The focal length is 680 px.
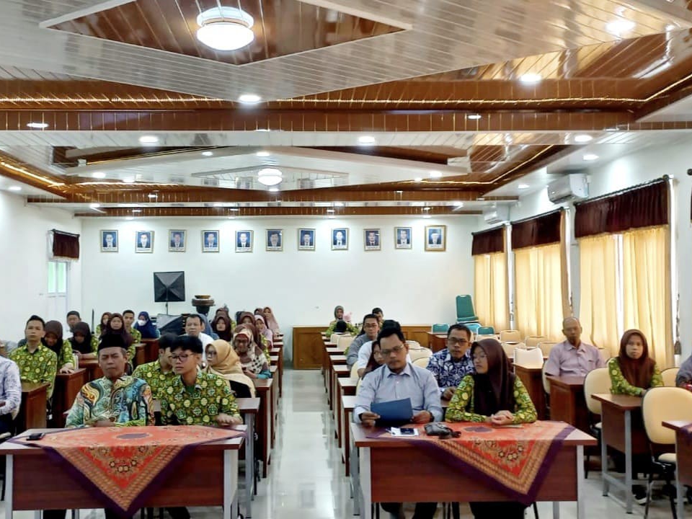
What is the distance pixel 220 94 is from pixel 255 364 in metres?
3.19

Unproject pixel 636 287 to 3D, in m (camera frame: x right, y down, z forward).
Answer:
(3.54, 0.35, 8.40)

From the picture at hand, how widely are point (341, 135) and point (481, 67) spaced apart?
179cm

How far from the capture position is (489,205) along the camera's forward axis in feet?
44.9

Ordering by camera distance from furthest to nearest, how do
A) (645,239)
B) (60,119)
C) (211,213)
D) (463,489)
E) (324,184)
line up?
(211,213) → (324,184) → (645,239) → (60,119) → (463,489)

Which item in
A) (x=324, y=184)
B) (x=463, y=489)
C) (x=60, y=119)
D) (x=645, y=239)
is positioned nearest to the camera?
(x=463, y=489)

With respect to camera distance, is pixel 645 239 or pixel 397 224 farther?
pixel 397 224

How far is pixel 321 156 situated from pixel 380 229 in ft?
24.0

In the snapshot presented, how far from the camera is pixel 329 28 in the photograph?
4.31 m

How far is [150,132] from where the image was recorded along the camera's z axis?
672cm

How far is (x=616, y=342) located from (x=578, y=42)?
5465mm

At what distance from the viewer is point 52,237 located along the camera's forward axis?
1320 centimetres

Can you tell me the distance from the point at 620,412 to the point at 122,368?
3.81 m

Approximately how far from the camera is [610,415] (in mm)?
5681

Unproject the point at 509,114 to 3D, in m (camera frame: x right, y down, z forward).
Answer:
(1.66, -1.47, 6.94)

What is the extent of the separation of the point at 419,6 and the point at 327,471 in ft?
14.5

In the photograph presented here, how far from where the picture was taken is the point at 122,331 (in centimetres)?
1005

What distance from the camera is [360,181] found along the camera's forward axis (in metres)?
10.7

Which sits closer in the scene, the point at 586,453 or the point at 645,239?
the point at 586,453

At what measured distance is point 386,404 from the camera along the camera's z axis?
429 centimetres

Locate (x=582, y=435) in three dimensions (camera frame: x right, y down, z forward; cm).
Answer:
(137, 102, 398)

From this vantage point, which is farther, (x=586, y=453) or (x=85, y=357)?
(x=85, y=357)

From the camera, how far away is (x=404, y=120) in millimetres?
6861
